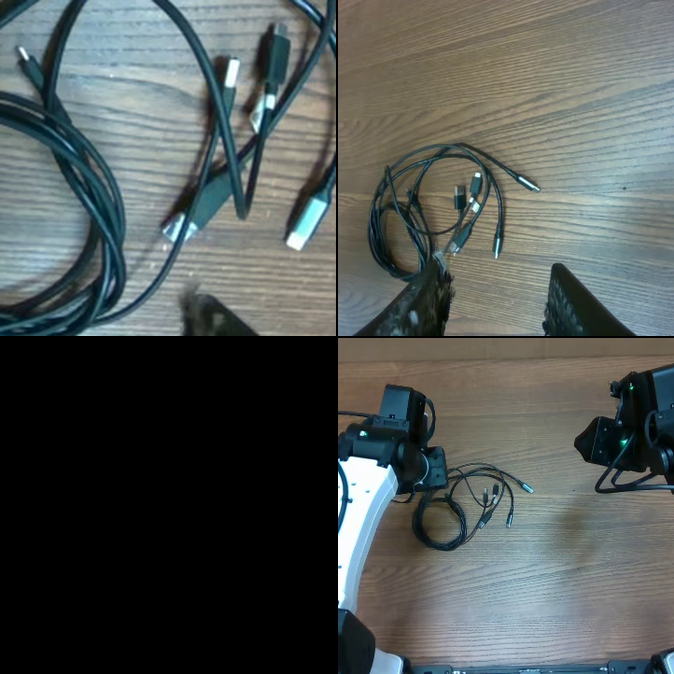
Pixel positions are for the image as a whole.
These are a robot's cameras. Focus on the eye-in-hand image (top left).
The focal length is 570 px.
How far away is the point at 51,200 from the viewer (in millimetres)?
261

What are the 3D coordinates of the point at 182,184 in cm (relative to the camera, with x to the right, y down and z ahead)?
(0.6, 0.8, 27.8)

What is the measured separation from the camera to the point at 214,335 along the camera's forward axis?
3.35 inches

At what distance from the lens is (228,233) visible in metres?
0.292

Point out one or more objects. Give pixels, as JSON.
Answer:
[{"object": "cables", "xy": [111, 214]}]

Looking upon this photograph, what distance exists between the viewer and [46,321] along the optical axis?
0.888ft

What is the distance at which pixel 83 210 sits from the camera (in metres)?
0.267

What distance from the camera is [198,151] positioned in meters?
0.276

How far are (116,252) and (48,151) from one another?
0.055 meters

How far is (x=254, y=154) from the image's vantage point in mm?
283

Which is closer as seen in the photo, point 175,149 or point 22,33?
point 22,33

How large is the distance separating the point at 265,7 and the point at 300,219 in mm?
104

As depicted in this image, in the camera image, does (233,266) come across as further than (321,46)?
Yes

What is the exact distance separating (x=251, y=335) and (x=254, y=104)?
0.675 feet

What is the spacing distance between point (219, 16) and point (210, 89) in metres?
0.034

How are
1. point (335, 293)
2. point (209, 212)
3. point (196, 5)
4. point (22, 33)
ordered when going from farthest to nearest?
point (335, 293) > point (209, 212) > point (196, 5) > point (22, 33)

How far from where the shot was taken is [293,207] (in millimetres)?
298

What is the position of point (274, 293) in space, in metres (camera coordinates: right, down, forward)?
(0.051, 0.062, 0.307)
